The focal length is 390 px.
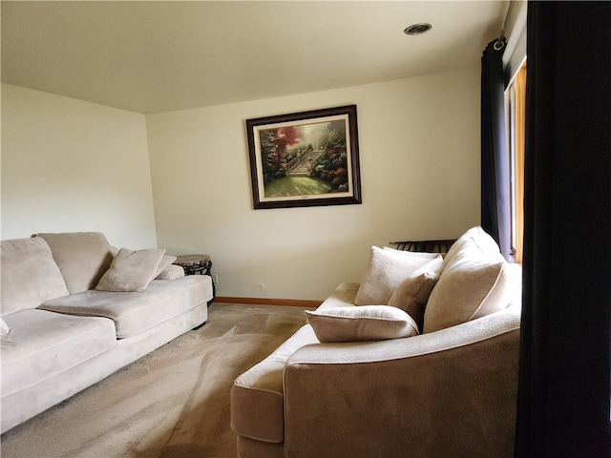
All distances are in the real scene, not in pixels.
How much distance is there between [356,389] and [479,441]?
39cm

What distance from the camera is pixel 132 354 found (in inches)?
109

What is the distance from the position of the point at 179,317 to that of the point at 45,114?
213 centimetres

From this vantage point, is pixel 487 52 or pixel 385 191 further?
pixel 385 191

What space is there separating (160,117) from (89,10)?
8.20ft

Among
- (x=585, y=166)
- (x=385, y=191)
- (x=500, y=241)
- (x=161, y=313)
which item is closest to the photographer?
(x=585, y=166)

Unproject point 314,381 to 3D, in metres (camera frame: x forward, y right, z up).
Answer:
(1.30, 0.03, -0.51)

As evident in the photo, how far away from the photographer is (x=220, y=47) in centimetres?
256

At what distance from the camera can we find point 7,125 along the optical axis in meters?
3.09

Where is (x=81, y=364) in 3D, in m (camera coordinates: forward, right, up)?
(2.39, -1.38, -0.83)

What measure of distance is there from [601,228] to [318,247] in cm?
324

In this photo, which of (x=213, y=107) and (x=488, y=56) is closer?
(x=488, y=56)

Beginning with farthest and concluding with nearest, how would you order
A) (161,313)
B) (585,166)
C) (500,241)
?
(161,313) → (500,241) → (585,166)

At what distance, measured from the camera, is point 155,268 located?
3.27 metres

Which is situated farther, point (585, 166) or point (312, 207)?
point (312, 207)

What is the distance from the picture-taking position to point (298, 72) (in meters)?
3.18

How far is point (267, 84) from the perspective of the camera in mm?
3492

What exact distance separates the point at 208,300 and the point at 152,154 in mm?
1985

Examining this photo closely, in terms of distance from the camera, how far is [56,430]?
206 centimetres

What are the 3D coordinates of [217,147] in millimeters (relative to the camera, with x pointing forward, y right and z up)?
(4250, -966, 893)

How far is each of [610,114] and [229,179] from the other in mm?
3762

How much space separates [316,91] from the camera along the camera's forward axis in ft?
12.5

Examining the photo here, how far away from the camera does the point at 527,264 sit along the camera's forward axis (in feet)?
3.21
